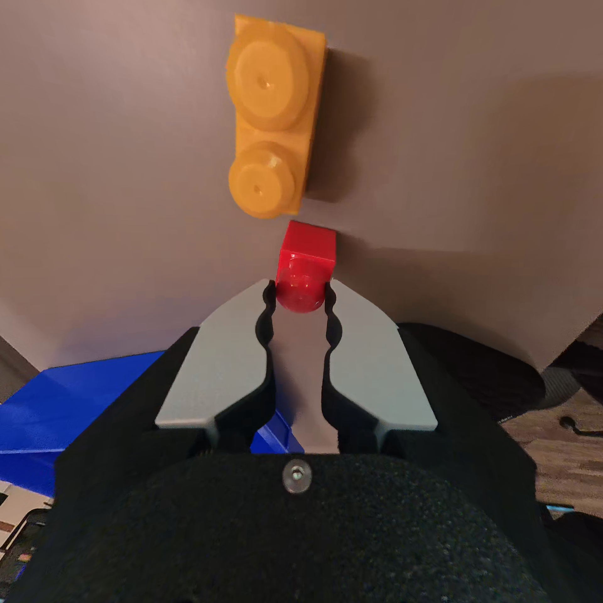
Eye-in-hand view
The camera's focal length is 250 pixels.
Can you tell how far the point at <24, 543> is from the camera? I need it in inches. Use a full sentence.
The distance from the camera to the point at <24, 543> is 103.5 in.

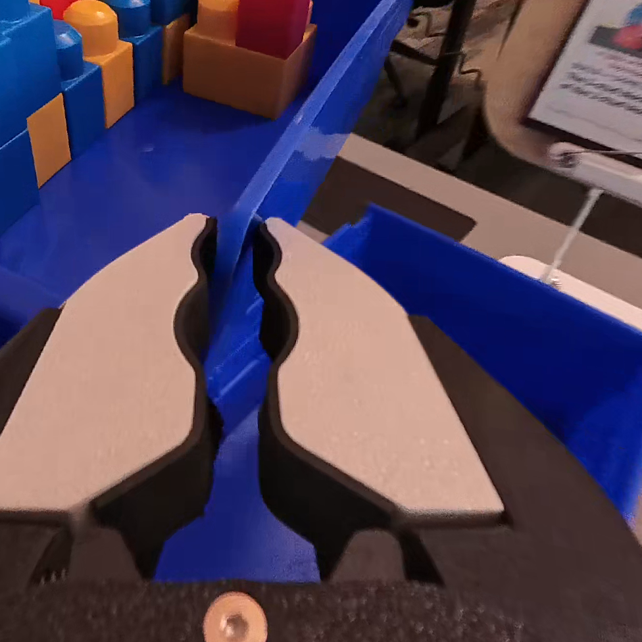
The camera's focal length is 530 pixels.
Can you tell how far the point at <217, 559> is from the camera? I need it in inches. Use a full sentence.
The distance from the camera to the point at <217, 559> is 12.9 in.

